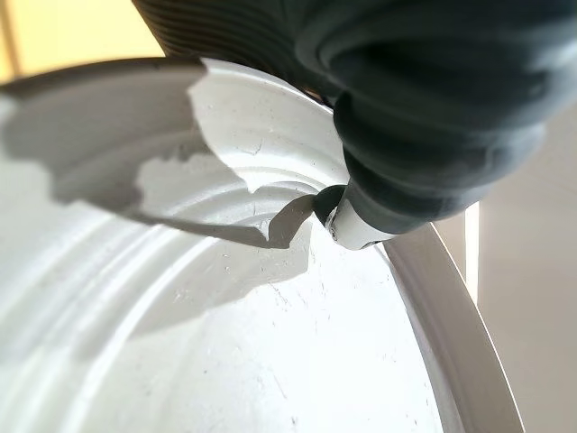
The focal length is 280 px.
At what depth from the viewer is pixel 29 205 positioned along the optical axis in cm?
6.8

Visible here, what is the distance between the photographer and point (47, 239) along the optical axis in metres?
0.071

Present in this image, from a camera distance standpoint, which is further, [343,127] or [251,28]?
[251,28]

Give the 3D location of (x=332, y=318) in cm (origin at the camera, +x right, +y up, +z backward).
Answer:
(1.6, -3.6, -11.9)

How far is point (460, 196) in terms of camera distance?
66mm

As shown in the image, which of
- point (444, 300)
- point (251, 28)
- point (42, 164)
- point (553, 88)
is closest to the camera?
point (553, 88)

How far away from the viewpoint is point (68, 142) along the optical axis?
0.072m

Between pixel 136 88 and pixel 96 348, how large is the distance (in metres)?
0.070

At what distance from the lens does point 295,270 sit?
111mm

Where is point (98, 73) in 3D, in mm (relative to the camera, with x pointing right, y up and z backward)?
(-50, 40, -71)

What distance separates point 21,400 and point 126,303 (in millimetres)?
29

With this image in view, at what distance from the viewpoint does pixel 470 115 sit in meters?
0.049

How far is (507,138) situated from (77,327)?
4.15 inches

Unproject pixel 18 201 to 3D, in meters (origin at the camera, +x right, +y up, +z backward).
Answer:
(-0.065, 0.007, -0.066)

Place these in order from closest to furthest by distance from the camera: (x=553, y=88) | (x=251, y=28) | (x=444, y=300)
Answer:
(x=553, y=88) → (x=251, y=28) → (x=444, y=300)

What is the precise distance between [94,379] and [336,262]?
3.72 inches

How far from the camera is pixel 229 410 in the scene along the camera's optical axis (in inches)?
3.42

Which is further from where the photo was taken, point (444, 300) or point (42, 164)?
point (444, 300)

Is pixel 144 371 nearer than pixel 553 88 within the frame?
No

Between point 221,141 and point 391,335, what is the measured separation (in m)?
0.124

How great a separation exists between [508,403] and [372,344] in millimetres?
83

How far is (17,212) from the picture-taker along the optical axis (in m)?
0.066

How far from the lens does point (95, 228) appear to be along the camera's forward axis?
8.0 centimetres
